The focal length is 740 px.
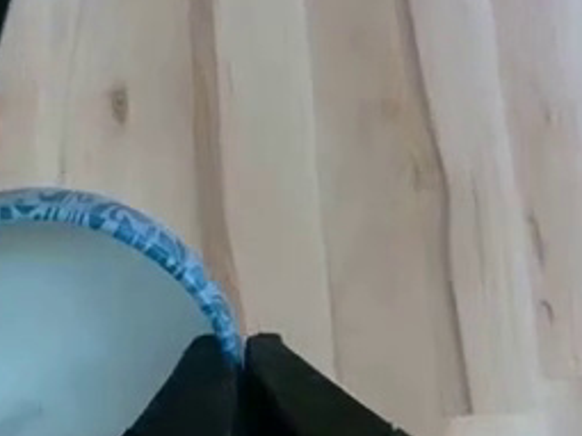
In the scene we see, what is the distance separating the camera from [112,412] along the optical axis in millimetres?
106

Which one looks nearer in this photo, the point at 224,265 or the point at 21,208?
the point at 21,208

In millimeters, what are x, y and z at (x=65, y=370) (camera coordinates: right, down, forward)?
(-33, 22, 104)

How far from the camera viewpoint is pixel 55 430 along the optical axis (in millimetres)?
103

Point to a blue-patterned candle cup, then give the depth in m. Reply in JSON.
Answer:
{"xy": [14, 357], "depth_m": 0.102}

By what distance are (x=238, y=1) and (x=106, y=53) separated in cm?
7.0

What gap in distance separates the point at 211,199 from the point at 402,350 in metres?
0.109

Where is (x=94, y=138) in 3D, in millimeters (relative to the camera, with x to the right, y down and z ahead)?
(-95, -38, 349)

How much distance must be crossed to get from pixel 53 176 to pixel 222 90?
9.1 centimetres

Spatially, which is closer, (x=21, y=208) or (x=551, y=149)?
(x=21, y=208)

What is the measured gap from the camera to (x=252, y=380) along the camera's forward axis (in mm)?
90

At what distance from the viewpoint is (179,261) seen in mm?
106

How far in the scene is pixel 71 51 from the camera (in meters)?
0.359

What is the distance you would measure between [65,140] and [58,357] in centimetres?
26.2

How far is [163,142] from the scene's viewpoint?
1.151 ft

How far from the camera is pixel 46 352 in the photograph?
0.103 metres

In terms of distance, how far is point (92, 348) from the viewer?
10.5 cm
